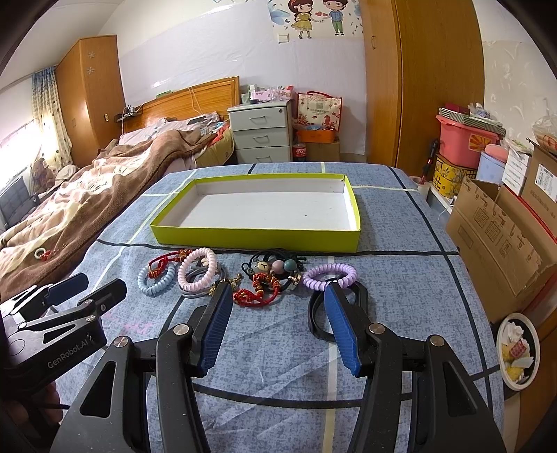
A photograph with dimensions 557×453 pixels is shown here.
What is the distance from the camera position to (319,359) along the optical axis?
5.86 inches

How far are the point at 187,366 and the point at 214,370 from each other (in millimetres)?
110

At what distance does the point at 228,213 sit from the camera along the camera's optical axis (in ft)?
1.073

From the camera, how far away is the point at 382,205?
31.0 cm

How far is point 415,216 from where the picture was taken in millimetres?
278

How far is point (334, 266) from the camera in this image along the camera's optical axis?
0.216m

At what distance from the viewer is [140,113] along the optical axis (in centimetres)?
165.9

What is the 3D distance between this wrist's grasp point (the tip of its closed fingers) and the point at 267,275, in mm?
82

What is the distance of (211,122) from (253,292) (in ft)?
5.340

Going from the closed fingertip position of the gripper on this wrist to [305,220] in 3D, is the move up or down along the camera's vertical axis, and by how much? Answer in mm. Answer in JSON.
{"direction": "up", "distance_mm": 56}

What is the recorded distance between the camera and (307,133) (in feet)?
4.905

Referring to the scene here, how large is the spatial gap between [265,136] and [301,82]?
661mm

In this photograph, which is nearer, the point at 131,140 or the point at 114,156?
the point at 114,156

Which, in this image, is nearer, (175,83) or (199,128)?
(199,128)

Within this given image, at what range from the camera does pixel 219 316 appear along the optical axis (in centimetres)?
9.0

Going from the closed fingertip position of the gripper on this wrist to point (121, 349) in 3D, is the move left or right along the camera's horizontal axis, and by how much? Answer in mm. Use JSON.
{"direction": "left", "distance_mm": 60}

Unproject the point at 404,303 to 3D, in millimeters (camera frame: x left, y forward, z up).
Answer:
(-126, 176, -68)

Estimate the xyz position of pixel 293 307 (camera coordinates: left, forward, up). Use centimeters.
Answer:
(-1.6, 19.2, -6.9)

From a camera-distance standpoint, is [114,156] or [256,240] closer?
[256,240]

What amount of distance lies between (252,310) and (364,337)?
0.458ft

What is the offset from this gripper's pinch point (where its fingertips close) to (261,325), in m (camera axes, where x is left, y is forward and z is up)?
(0.015, 0.051, -0.045)

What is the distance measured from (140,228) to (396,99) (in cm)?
113.5

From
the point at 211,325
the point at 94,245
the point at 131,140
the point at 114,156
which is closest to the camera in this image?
the point at 211,325

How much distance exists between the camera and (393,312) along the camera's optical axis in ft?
0.561

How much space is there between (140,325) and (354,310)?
21.0cm

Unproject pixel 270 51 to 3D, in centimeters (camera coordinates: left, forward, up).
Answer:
(5.6, 129.9, 151.2)

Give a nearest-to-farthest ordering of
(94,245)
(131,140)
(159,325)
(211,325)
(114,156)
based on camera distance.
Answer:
(211,325) → (159,325) → (94,245) → (114,156) → (131,140)
